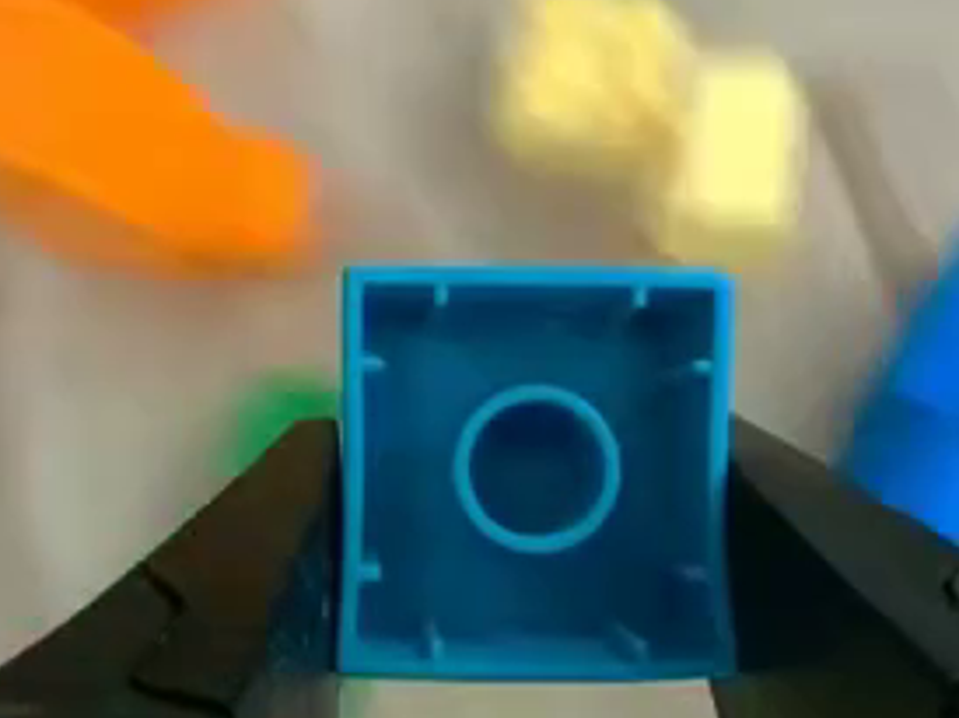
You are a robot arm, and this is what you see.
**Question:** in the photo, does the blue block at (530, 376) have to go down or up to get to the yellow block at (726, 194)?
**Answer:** up

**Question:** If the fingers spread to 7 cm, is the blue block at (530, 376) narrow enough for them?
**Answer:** yes

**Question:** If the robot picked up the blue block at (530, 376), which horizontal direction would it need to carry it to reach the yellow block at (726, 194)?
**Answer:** right

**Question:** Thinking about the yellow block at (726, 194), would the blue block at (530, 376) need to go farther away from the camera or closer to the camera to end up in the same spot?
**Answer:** farther

